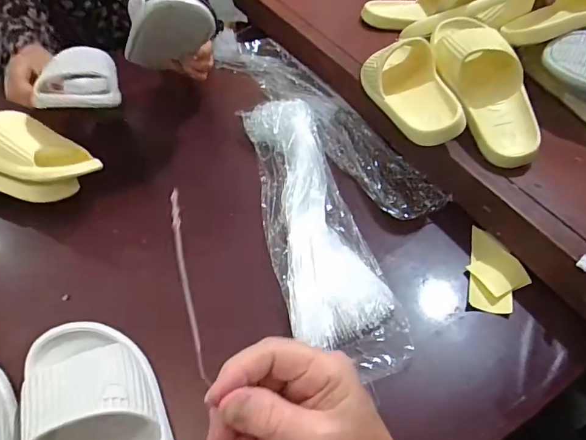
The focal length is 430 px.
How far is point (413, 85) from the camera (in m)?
0.581
